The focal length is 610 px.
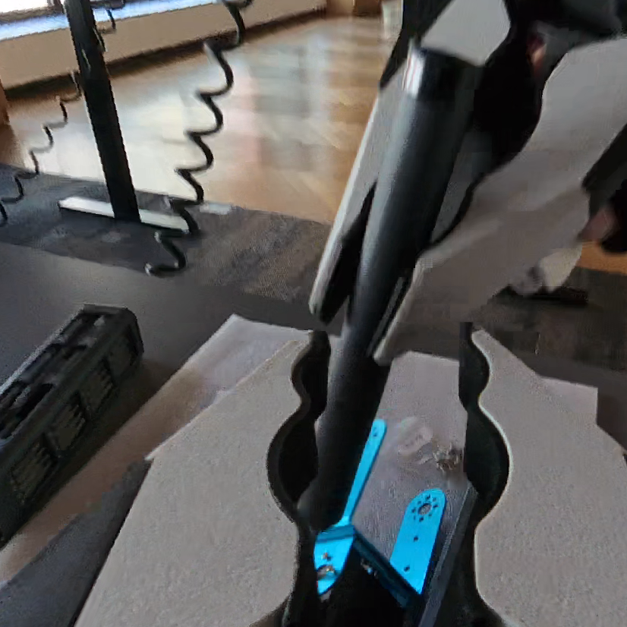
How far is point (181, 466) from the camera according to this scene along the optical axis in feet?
0.310

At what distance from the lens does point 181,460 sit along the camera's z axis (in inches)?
3.76

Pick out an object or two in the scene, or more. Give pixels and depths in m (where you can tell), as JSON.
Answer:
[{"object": "blue metal bracket", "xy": [365, 464]}, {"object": "screwdriver", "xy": [379, 229], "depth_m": 0.152}, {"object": "white foam sheet", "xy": [220, 354], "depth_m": 0.456}]

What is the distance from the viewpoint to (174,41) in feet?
17.341

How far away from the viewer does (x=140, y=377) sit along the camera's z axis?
1.447 feet

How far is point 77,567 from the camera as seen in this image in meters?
0.078
